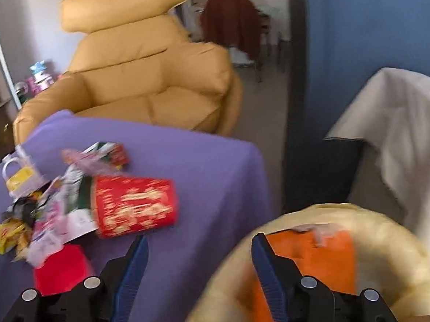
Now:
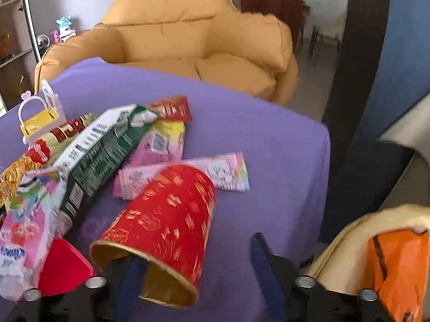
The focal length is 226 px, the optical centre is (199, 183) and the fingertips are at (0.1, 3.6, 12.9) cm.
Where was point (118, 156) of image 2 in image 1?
[77, 200]
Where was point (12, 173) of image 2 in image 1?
[3, 222]
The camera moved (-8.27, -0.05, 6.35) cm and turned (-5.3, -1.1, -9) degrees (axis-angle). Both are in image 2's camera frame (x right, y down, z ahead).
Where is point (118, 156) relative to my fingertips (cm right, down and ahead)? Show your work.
Match in image 1: (77, 200)
Lens distortion: too large to triangulate
Depth by eye ≈ 21.0 cm
Right of the camera ≈ -7.9 cm
Down from the camera ≈ -2.6 cm
Offset = (right, down, depth) − fingertips = (-7.9, -2.6, 21.0) − (0.1, 3.6, 12.9) = (-8.0, -6.2, 8.1) cm
Is that point where the fingertips would close? no
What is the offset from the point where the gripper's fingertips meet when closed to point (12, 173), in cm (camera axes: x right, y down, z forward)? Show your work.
Match in image 1: (3, 222)
Lens distortion: too large to triangulate
Depth by eye ≈ 16.3 cm
Right of the camera ≈ -18.1 cm
Down from the camera ≈ -0.9 cm
Offset = (right, down, depth) − fingertips = (-18.1, -0.9, 16.3) − (0.1, 3.6, 12.9) = (-18.2, -4.5, 3.4) cm
Is that point where the fingertips would close? no
